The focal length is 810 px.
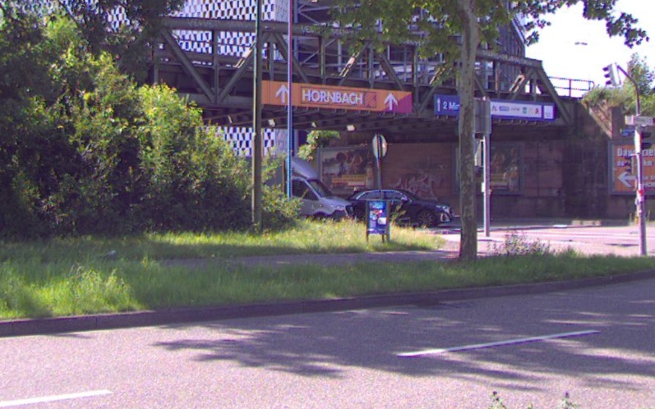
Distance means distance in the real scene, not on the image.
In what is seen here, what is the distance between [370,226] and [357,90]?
18078 mm

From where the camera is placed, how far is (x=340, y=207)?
3325cm

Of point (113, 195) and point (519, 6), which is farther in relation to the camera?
point (113, 195)

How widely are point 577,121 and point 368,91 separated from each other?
15303 mm

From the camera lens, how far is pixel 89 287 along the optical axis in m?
9.82

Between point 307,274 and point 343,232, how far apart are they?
8380 millimetres

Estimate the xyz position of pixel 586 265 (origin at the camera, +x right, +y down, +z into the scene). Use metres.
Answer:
(4.56, 1.04, 15.74)

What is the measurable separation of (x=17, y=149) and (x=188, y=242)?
7.19 meters

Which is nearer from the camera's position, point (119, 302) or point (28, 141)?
point (119, 302)

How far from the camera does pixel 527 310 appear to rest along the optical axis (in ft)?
36.1

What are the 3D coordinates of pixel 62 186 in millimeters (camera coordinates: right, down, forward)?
(-7273, -460, 21388)

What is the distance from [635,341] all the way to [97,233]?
15.0 m

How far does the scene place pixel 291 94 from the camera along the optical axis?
3671cm

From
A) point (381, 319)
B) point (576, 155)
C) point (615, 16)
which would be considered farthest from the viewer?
point (576, 155)

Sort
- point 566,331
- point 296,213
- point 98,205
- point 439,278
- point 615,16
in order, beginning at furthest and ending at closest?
point 296,213 → point 98,205 → point 615,16 → point 439,278 → point 566,331

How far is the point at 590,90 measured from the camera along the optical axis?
4842 cm

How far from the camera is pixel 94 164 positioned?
22.5 meters

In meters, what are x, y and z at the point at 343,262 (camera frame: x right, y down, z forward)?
(0.23, 1.03, 15.44)

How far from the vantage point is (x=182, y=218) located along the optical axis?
23286 mm

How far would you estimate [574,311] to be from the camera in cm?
1100

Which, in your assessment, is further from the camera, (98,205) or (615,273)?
(98,205)

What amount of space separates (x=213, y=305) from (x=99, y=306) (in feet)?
4.98

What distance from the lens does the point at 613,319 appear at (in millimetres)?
10198
